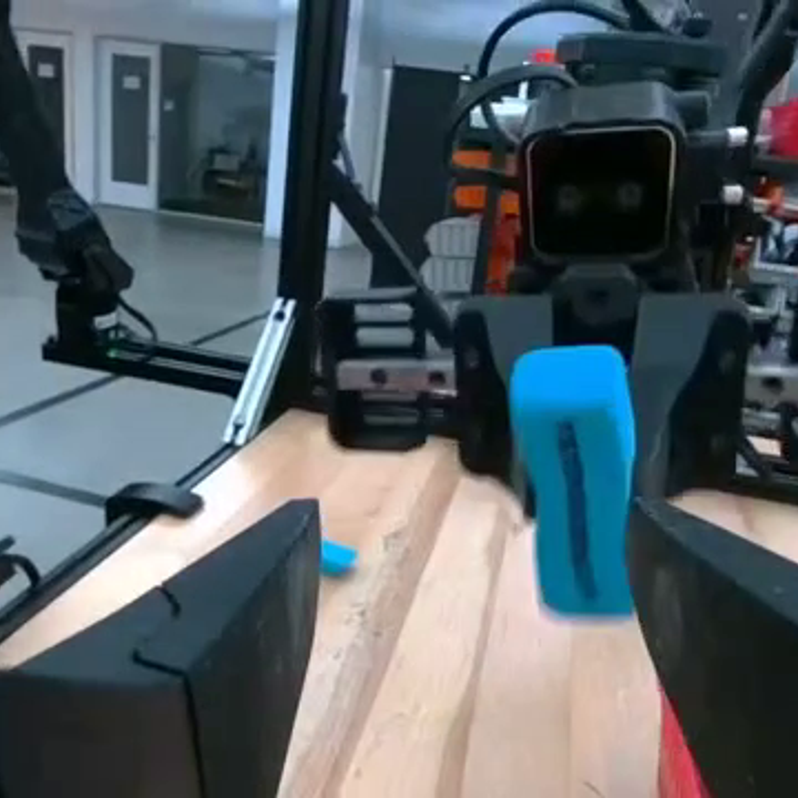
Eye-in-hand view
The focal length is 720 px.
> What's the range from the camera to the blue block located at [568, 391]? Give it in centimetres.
The blue block located at [568, 391] sits about 12.9 cm away.
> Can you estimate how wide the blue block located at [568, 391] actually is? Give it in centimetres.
Around 1.8 cm across.
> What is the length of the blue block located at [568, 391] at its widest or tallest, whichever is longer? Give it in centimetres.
Looks like 5.3 cm.
